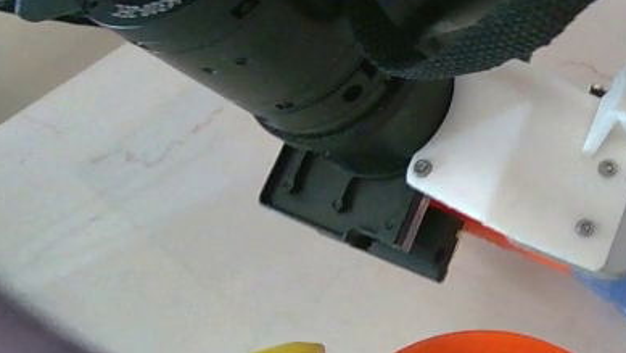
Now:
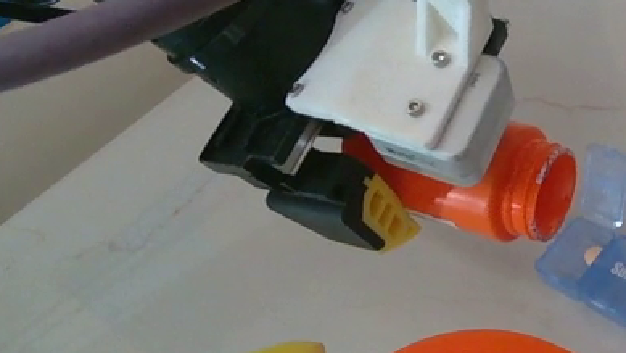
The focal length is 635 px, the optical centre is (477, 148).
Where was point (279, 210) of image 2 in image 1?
moved
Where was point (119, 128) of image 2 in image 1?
hidden
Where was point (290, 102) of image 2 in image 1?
moved
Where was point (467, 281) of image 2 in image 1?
[492, 257]
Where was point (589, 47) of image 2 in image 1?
out of view
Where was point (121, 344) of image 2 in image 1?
[133, 263]
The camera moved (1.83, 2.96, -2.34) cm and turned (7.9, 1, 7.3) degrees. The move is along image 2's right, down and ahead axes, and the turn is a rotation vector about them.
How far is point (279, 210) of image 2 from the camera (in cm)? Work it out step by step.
Same point in image 1: it moved, so can't triangulate
Depth by eye ~ 26.6 cm
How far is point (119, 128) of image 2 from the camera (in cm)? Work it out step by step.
Same point in image 1: hidden, so can't triangulate
Depth by eye ~ 71.7 cm
